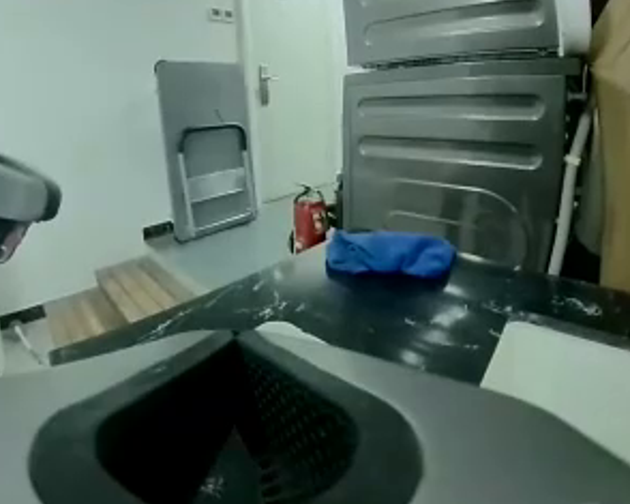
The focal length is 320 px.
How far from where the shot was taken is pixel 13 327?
1.376m

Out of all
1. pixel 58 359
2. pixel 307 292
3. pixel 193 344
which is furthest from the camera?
pixel 307 292

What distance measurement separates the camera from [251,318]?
344 mm

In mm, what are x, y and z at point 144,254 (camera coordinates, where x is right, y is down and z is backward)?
(-1110, 54, -1957)

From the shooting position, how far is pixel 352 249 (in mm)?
455

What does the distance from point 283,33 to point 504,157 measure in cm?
253.6

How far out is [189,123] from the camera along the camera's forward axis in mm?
1756

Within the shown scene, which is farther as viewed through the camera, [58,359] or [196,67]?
[196,67]

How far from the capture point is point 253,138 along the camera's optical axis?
244.4cm

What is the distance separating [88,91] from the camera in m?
1.353

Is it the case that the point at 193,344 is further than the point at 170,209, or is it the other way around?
the point at 170,209

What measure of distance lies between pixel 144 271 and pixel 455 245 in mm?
1669

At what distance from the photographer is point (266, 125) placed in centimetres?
252.2

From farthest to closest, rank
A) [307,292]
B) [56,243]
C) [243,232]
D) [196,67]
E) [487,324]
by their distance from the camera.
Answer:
[243,232]
[196,67]
[56,243]
[307,292]
[487,324]

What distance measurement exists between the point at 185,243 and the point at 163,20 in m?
1.512

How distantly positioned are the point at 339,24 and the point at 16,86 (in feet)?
10.189

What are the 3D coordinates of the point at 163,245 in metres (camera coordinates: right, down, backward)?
(-0.984, -0.012, -1.987)

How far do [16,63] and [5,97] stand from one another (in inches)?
7.72

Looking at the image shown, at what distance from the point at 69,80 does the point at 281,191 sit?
1976mm

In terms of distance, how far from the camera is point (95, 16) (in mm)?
1212

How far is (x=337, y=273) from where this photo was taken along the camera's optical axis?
44.2 centimetres

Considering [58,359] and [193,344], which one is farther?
[58,359]

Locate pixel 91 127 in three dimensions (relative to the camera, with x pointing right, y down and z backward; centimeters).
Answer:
(-125.7, -66.0, -143.5)
